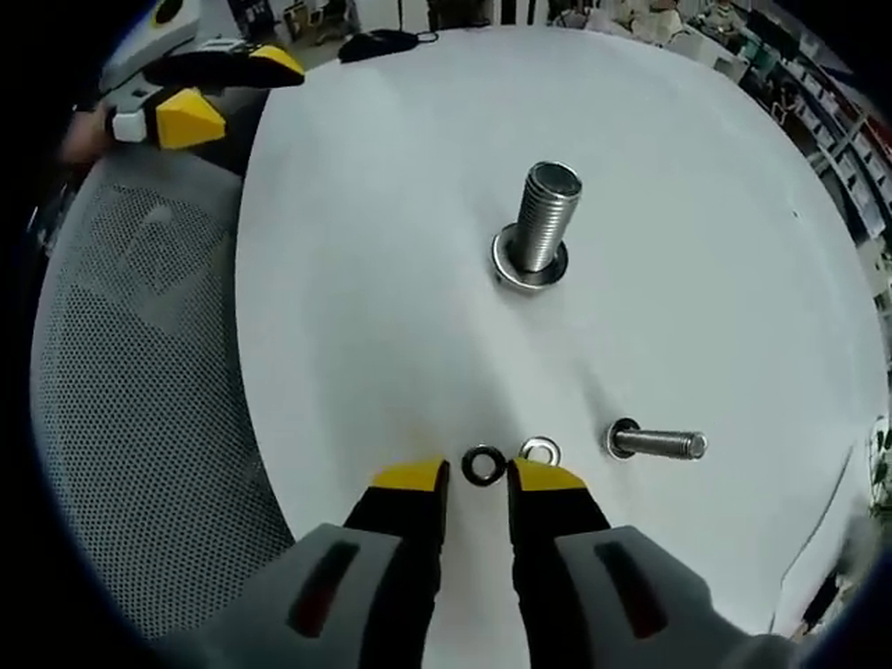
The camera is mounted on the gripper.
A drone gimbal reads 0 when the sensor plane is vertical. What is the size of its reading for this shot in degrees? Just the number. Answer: 74
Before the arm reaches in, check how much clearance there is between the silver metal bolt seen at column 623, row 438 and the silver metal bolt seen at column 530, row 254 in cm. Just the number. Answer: 7
